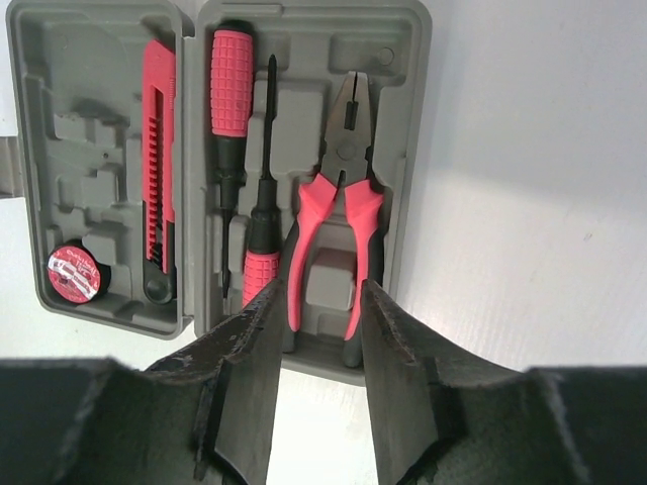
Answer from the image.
Answer left or right: which side of the hand is the pliers @ (345, 167) on in the photo?

right

Toward the pliers @ (345, 167), how far does the grey tool case @ (77, 50) need to go in each camera direction: left/right, up/down, forward/back? No need to be exact.

7 inches right; 3 inches down; 2 inches back

